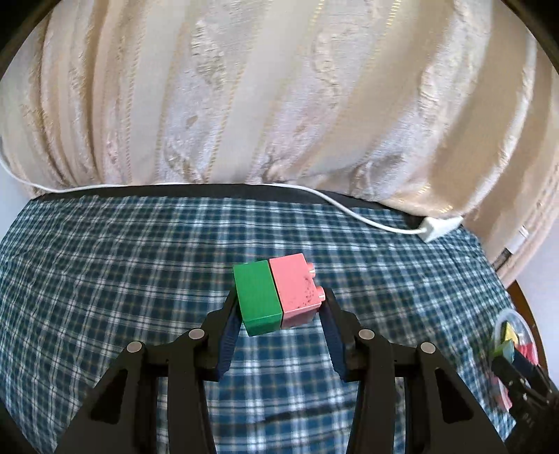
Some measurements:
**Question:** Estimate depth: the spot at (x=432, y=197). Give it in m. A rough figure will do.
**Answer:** approx. 0.36 metres

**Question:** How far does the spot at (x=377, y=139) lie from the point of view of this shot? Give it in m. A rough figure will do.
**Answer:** approx. 0.26 metres

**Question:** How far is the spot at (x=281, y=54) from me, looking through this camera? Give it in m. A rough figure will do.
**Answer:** approx. 0.22 metres

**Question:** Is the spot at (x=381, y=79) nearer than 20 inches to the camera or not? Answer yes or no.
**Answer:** yes

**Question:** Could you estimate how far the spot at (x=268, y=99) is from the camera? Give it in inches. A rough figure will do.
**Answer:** approx. 10 inches

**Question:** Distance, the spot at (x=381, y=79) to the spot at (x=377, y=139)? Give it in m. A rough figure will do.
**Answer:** approx. 0.09 metres

